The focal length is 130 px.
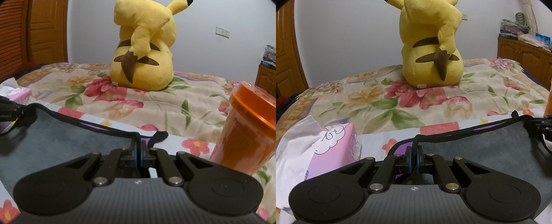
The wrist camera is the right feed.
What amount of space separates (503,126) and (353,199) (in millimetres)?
269

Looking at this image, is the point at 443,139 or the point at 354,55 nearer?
the point at 443,139

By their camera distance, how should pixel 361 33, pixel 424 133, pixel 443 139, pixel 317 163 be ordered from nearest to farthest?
pixel 317 163, pixel 443 139, pixel 424 133, pixel 361 33

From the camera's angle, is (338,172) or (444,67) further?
(444,67)

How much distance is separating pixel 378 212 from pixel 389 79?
0.543 metres

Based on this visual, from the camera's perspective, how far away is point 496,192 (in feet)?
0.156

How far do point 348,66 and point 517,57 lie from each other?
6.528 ft

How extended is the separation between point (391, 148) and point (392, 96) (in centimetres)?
24.1

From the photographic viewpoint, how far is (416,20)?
1.025 ft

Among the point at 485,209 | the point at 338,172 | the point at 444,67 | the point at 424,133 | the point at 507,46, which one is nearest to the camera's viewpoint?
the point at 485,209

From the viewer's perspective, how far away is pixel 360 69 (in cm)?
128.1

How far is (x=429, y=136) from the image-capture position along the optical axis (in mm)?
212

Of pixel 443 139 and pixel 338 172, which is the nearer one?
pixel 338 172

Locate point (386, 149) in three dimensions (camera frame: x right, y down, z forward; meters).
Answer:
(-0.049, 0.051, 0.207)

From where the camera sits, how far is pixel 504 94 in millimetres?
379

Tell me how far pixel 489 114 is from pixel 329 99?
1.859ft

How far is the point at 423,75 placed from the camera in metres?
0.395

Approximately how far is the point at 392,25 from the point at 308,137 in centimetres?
136.2

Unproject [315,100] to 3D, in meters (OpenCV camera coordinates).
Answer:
(-0.421, -0.079, 0.416)

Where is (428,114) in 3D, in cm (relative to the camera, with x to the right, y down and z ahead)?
(3.2, -1.3, 32.1)

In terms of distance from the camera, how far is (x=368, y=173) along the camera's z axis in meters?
0.076

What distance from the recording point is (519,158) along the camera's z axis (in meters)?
0.152

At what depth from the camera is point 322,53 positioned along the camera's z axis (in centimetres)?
103.7
